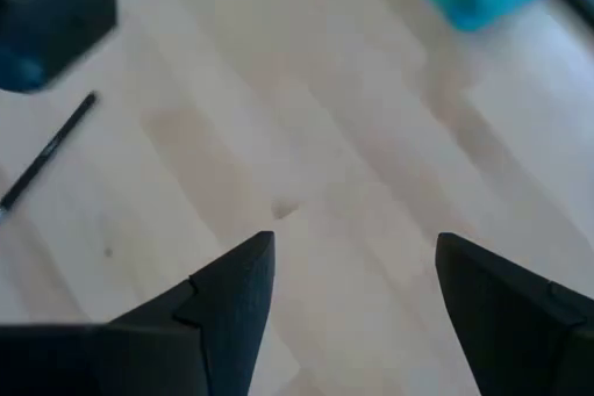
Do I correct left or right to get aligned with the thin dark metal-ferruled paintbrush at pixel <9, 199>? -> left
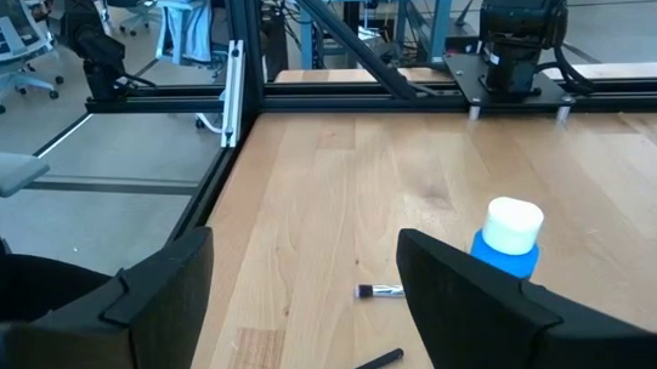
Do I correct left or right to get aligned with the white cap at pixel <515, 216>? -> right
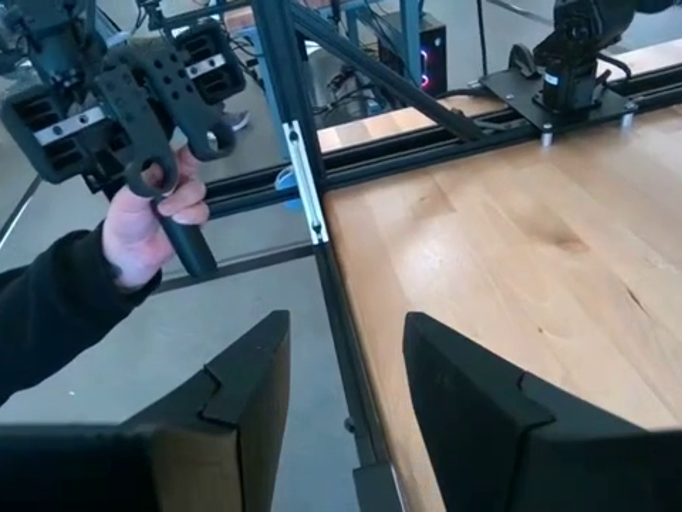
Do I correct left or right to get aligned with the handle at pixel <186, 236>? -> left
